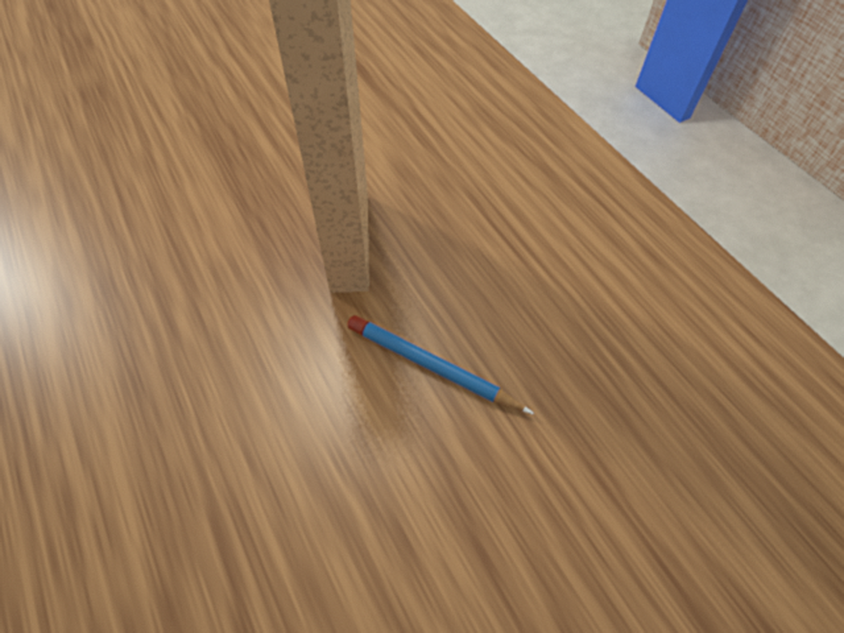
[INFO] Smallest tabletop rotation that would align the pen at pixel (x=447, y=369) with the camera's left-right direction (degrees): 30
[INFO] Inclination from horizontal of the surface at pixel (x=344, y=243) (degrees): 90
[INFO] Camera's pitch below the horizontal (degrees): 57
